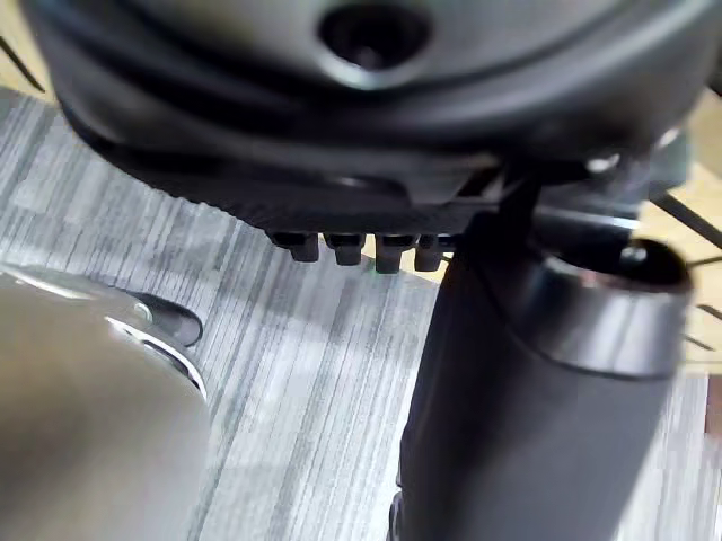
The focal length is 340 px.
- Now determine: pixel x=107, y=274 or pixel x=394, y=388, which is farther from the camera?
- Pixel x=394, y=388
- checking depth order, pixel x=578, y=373 or pixel x=284, y=281 nearer the camera?
- Pixel x=578, y=373
- Compared with pixel x=386, y=420, is pixel x=450, y=497 closer to the camera? (yes/no)
- Yes
- Estimate the camera's range to pixel x=328, y=495.
- Approximately 0.64 meters
- how far pixel x=394, y=388 from pixel x=386, y=420
- Approximately 0.07 meters
